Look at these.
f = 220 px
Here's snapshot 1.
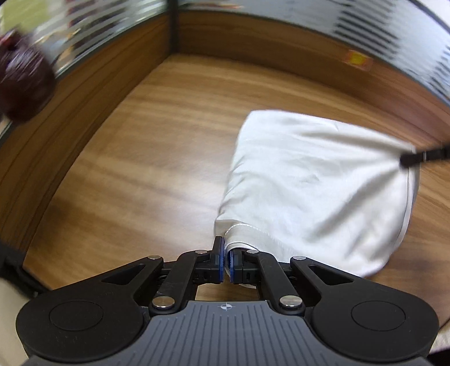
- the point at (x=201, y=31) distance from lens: 46.0 centimeters.
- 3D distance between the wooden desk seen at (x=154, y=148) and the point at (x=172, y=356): 30.4 centimeters.
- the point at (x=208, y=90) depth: 41.2 centimeters.
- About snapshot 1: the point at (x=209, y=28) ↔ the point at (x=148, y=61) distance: 18.3 centimeters.
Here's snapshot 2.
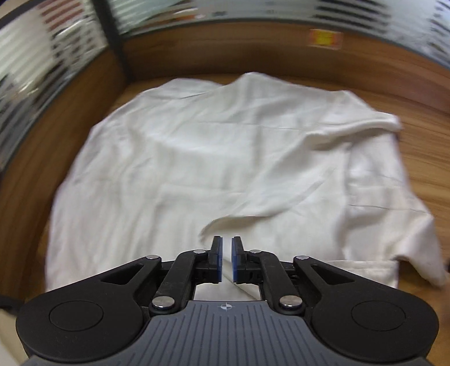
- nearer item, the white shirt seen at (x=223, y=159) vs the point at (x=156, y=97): The white shirt seen at (x=223, y=159).
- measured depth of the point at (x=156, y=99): 38.0 centimeters.
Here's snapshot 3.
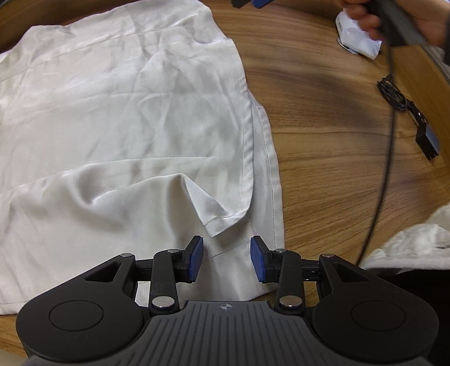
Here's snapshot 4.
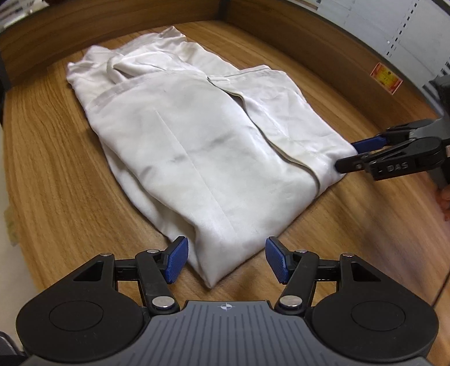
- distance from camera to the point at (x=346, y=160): 22.2 centimeters.
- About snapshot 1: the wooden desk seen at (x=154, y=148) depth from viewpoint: 31.1 centimeters.
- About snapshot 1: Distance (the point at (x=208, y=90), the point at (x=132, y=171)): 23.4 centimeters.
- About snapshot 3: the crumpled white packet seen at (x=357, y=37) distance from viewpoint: 32.6 centimeters.
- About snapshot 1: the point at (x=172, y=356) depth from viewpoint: 3.7 centimeters.
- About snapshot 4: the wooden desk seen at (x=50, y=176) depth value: 17.1 centimeters.
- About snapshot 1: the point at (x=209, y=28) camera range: 45.0 centimeters.
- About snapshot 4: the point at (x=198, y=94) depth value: 23.4 centimeters.
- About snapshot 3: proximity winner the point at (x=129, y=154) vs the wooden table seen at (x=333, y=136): The point at (x=129, y=154).
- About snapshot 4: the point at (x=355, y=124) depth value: 34.3 centimeters.
